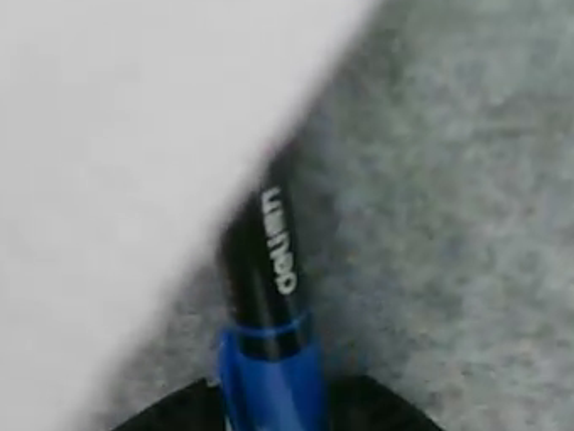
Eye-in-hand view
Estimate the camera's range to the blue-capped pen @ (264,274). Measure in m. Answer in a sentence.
The camera is 0.095 meters from the blue-capped pen @ (264,274).
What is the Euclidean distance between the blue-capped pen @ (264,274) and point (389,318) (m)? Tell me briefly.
About 0.021 meters.
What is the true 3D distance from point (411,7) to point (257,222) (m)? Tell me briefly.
Just about 0.030 meters.
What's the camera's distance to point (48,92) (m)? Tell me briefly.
Somewhere near 0.090 meters.
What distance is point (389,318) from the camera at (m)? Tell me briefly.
Estimated at 0.105 meters.
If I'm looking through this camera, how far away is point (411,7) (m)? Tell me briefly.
Roughly 0.079 meters.
